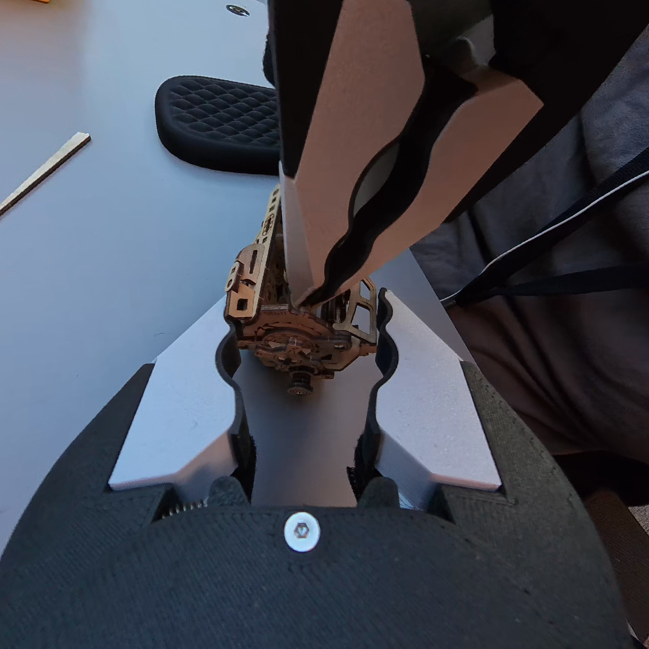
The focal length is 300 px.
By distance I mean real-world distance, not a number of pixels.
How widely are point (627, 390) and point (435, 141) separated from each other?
9.50 inches

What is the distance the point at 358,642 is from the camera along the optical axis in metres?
0.041

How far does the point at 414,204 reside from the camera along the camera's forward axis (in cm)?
9.9

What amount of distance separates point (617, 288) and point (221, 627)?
0.266 m

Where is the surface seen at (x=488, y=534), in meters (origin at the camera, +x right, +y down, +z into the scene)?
(0.028, 0.036, 0.055)

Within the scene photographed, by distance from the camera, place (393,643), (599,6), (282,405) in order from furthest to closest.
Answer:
1. (282,405)
2. (599,6)
3. (393,643)

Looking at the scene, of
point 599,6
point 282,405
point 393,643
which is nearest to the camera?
point 393,643

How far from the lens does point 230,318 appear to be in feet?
0.377

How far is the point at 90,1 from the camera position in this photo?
1.096 ft

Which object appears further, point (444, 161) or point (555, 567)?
point (444, 161)

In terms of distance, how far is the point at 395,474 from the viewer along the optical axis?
71 millimetres

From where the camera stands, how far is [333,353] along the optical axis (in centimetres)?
14.1

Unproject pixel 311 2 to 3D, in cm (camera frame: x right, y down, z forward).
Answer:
(-0.3, -6.2, 5.7)

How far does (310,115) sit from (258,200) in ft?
0.636

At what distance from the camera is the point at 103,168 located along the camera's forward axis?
216 millimetres

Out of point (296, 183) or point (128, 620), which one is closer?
point (128, 620)

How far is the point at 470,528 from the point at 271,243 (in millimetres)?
119

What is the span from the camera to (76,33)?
11.59 inches

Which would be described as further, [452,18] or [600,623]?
[452,18]

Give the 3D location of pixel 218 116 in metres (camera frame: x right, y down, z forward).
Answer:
(-0.095, -0.185, 0.262)

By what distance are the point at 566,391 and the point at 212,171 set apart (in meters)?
0.338

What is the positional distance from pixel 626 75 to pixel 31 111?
0.422m

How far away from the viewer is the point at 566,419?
0.268m
